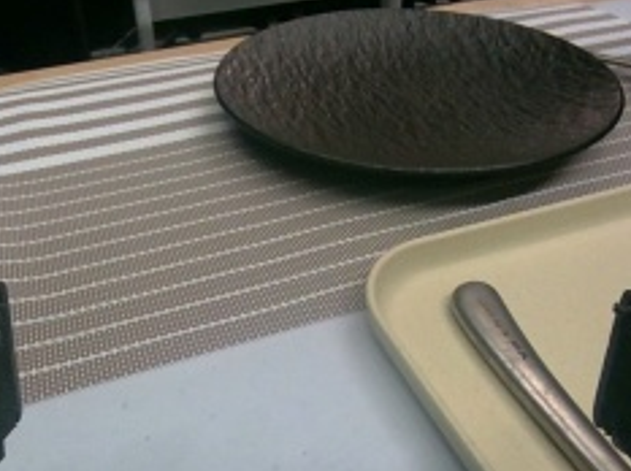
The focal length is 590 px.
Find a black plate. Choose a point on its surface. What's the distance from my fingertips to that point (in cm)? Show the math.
Where the fingertips would meet: pixel (302, 326), depth ≈ 11.4 cm
Black plate: pixel (402, 90), depth ≈ 33.3 cm
Ahead = object depth - fingertip depth = 33.3 - 11.4 = 21.9 cm
Right of the fingertips ≈ 7.5 cm
Down from the fingertips ≈ -11.9 cm
Distance = √(ahead² + right² + down²) = √(21.9² + 7.5² + (-11.9)²) = 26.0 cm
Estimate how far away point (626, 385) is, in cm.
8.4
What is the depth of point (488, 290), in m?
0.206
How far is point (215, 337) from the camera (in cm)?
20.7
